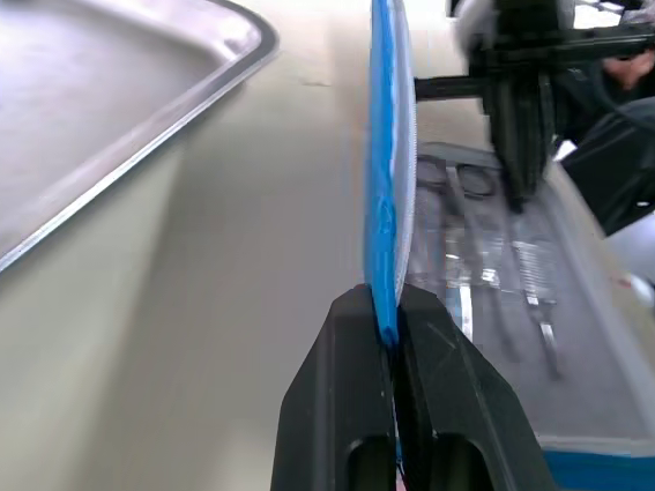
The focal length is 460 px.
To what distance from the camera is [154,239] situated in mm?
172

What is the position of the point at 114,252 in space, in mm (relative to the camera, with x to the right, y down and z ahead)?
(-77, 3, 164)

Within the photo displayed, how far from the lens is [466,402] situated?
61mm

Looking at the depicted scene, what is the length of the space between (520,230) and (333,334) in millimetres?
179

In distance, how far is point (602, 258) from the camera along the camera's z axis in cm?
22.5

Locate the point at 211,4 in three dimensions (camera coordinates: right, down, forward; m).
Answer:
(-0.066, -0.138, 0.262)

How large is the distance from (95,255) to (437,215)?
0.147 m

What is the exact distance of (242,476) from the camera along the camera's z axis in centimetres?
12.4

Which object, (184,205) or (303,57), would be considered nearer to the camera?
(184,205)

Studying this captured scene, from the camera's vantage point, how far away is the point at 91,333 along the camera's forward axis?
0.142 m

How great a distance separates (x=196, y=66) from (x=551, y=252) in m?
0.216

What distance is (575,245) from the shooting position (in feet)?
0.742

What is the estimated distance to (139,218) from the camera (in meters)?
0.176

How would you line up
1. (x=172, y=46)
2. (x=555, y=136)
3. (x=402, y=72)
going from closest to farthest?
(x=402, y=72) < (x=555, y=136) < (x=172, y=46)

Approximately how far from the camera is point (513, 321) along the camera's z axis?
183 mm

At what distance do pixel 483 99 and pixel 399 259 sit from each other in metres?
0.193

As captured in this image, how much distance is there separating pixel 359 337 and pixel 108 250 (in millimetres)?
126

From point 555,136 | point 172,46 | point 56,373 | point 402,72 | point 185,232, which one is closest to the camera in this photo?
point 402,72

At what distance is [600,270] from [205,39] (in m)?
0.252

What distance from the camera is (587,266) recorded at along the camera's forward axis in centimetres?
21.8

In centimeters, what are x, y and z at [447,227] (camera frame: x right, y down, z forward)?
(5.6, -0.8, 21.3)

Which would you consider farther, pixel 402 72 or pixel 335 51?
pixel 335 51
